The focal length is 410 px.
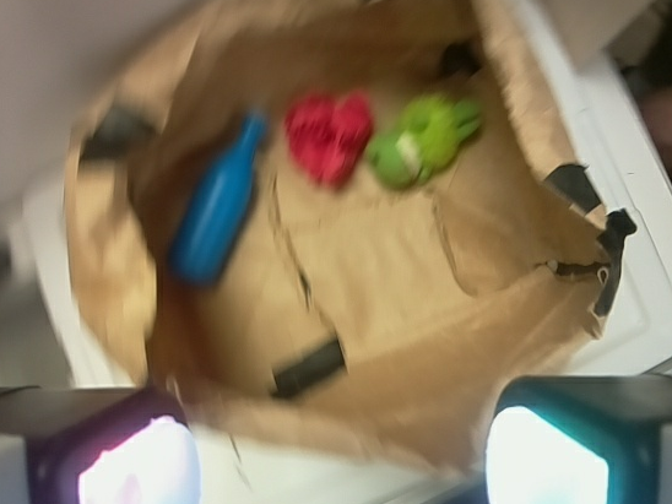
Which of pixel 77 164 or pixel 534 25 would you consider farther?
pixel 534 25

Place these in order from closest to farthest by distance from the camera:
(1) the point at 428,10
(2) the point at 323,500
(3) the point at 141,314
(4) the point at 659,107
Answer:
(3) the point at 141,314, (1) the point at 428,10, (2) the point at 323,500, (4) the point at 659,107

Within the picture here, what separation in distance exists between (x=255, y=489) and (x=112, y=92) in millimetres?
248

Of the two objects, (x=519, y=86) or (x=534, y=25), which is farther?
(x=534, y=25)

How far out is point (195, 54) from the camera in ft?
0.628

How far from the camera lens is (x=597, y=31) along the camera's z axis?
0.260 meters

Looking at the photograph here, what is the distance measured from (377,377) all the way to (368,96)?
0.637ft

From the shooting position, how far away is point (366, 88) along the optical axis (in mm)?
290

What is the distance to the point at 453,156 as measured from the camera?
27.2 cm

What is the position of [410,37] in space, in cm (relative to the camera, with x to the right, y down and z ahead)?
(4.5, -12.9, 24.4)

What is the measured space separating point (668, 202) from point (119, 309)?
0.363m

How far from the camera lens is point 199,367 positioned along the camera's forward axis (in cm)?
25.2

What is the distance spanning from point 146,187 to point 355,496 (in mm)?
249

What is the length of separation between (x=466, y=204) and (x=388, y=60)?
0.113 metres

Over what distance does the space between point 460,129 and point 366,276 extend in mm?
115

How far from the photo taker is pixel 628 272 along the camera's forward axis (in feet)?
0.904

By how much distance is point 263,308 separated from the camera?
27.1 centimetres

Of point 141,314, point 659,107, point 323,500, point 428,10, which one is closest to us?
point 141,314

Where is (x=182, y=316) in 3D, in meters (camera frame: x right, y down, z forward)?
(-0.098, 0.041, 0.254)

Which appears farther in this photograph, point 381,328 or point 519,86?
point 381,328

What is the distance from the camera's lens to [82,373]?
0.879 ft

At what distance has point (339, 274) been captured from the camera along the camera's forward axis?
276mm

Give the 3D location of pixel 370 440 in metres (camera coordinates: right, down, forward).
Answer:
(0.013, 0.071, 0.149)
